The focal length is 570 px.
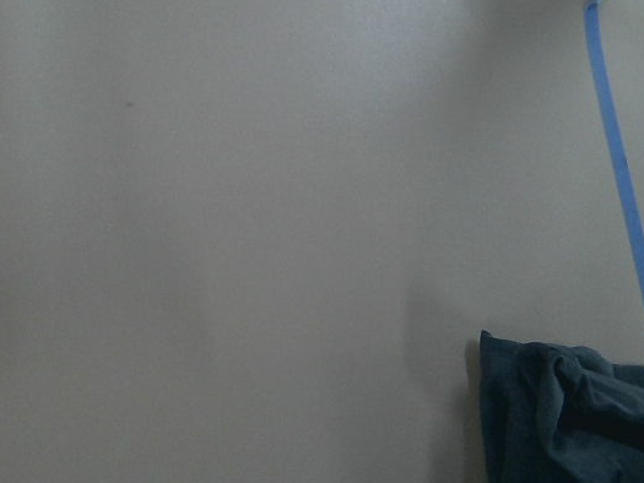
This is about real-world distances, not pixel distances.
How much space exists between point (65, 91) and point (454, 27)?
223 millimetres

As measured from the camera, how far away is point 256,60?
0.32 m

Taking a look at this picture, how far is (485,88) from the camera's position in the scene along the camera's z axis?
1.119 ft

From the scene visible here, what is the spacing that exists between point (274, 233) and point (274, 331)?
51mm

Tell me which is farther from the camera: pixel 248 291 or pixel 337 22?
pixel 337 22

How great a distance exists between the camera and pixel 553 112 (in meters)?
0.35

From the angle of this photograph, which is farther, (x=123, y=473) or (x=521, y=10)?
(x=521, y=10)

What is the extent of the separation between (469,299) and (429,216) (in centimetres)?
5.0

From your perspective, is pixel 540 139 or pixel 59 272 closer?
pixel 59 272

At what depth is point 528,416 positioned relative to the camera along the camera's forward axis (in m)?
0.29

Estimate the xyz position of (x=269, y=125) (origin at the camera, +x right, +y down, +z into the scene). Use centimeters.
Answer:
(-2.9, -6.3, 31.1)

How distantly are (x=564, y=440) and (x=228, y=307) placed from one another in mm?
180

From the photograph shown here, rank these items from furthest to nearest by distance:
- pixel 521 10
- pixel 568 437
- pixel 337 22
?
pixel 521 10
pixel 337 22
pixel 568 437

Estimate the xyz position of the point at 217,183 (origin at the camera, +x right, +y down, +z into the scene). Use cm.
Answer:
(-5.4, -3.0, 29.8)

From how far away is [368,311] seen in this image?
0.30m

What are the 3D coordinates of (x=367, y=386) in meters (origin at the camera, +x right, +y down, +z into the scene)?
(0.023, 0.074, 0.287)

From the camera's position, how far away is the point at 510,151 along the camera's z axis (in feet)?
1.10

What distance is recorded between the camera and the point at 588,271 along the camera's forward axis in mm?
325

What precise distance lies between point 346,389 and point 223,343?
65 millimetres

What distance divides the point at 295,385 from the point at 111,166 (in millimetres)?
145

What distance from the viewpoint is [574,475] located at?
0.28m

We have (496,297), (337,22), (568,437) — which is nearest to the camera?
(568,437)

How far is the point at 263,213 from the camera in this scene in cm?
29.8
